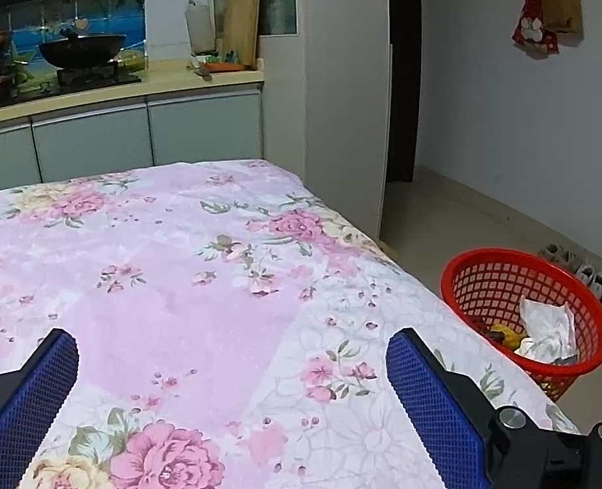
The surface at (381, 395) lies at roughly 24 centimeters from the camera.
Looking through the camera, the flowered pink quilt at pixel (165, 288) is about 34 centimeters away.
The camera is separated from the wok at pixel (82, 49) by 103 centimeters.
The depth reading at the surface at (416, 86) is 232 centimeters.
